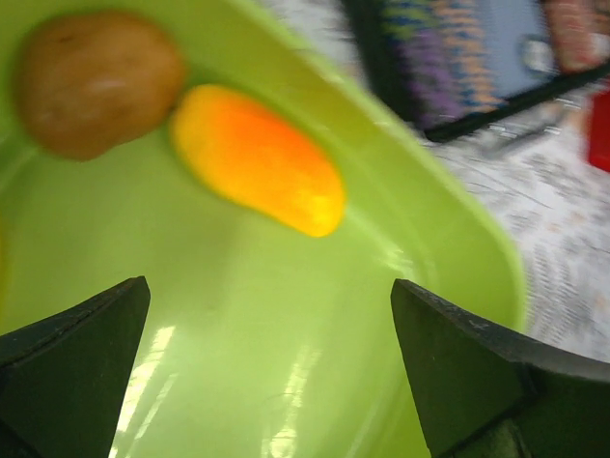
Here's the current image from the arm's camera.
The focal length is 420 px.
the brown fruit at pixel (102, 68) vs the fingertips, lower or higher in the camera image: higher
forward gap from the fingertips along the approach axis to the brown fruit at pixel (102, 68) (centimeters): 10.6
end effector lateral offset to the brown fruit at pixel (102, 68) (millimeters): 80 left
